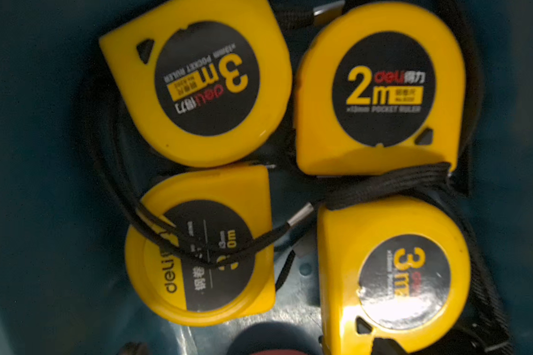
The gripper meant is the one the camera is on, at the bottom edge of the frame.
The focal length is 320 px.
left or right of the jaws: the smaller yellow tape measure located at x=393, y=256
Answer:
right
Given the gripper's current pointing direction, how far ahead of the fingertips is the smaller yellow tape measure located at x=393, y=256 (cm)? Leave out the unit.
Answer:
2.3
